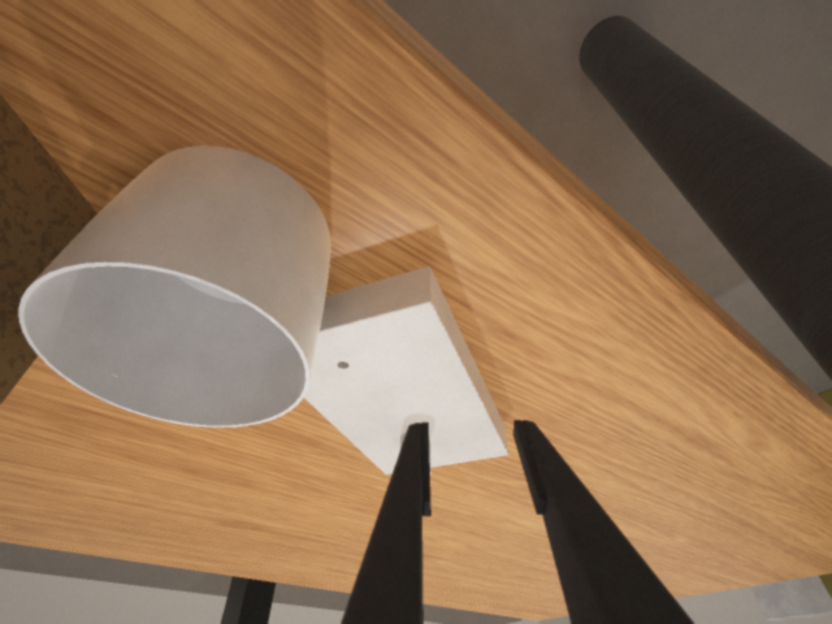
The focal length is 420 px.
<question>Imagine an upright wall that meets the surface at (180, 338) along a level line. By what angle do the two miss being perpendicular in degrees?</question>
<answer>88</answer>
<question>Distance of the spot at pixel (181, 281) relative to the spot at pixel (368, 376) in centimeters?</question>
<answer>10.9</answer>
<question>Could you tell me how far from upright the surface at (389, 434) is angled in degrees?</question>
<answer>90</answer>
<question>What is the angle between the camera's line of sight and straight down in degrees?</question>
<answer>47</answer>
